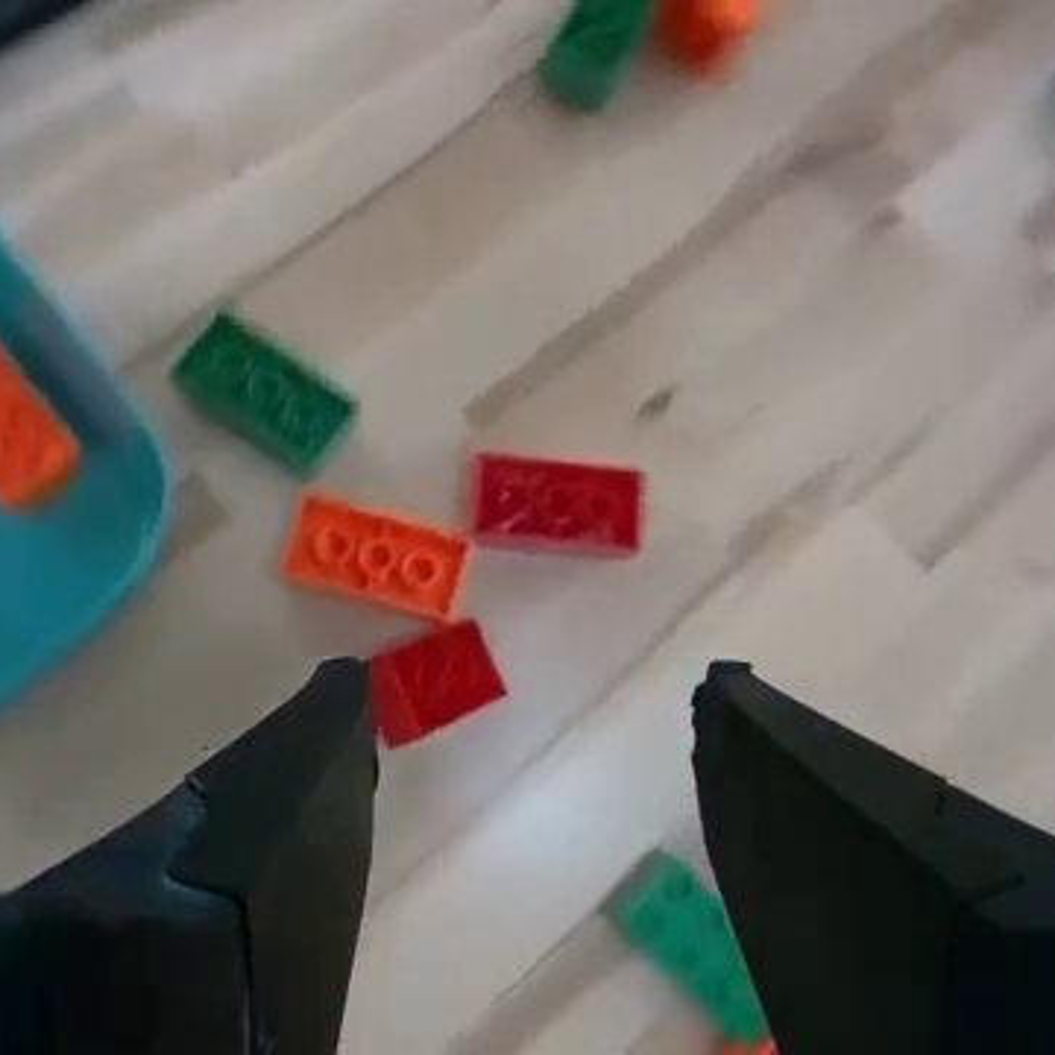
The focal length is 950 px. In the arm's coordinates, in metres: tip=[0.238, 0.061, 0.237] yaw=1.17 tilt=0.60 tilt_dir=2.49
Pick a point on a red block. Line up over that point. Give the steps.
Red block: at (441, 681)
Spot straight below the gripper: (367, 741)
Gap right in the picture ≈ 0.024 m
Gap up in the picture ≈ 0.020 m
Picture right, in the arm's axes = (cos(yaw), sin(yaw)) = (cos(1.17), sin(1.17)) = (0.390, 0.921)
Picture up, in the arm's axes = (-sin(yaw), cos(yaw)) = (-0.921, 0.390)
Move = gap right × picture right + gap up × picture up = 0.024 × (0.390, 0.921) + 0.020 × (-0.921, 0.390) = (-0.009, 0.030) m
New position = tip + move = (0.238, 0.061) + (-0.009, 0.030) = (0.229, 0.091) m
Distance to move = √((-0.009)² + 0.030²) = 0.031 m
Lined up to begin with (within 0.02 m)? 0.031 ≥ 0.02, so no
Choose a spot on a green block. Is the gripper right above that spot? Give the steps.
Green block: at (262, 394)
Spot straight below the gripper: (367, 741)
Gap right in the picture ≈ -0.043 m
Gap up in the picture ≈ 0.125 m
Picture right, in the arm's axes = (cos(yaw), sin(yaw)) = (cos(1.17), sin(1.17)) = (0.390, 0.921)
Picture up, in the arm's axes = (-sin(yaw), cos(yaw)) = (-0.921, 0.390)
Move = gap right × picture right + gap up × picture up = -0.043 × (0.390, 0.921) + 0.125 × (-0.921, 0.390) = (-0.132, 0.009) m
New position = tip + move = (0.238, 0.061) + (-0.132, 0.009) = (0.106, 0.070) m
Distance to move = √((-0.132)² + 0.009²) = 0.132 m
Lined up (within 0.02 m)? 0.132 ≥ 0.02, so no
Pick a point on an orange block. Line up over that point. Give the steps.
Orange block: at (379, 552)
Spot straight below the gripper: (367, 741)
Gap right in the picture ≈ 0.001 m
Gap up in the picture ≈ 0.067 m
Picture right, in the arm's axes = (cos(yaw), sin(yaw)) = (cos(1.17), sin(1.17)) = (0.390, 0.921)
Picture up, in the arm's axes = (-sin(yaw), cos(yaw)) = (-0.921, 0.390)
Move = gap right × picture right + gap up × picture up = 0.001 × (0.390, 0.921) + 0.067 × (-0.921, 0.390) = (-0.061, 0.027) m
New position = tip + move = (0.238, 0.061) + (-0.061, 0.027) = (0.177, 0.088) m
Distance to move = √((-0.061)² + 0.027²) = 0.067 m
Lined up to begin with (within 0.02 m)? 0.067 ≥ 0.02, so no
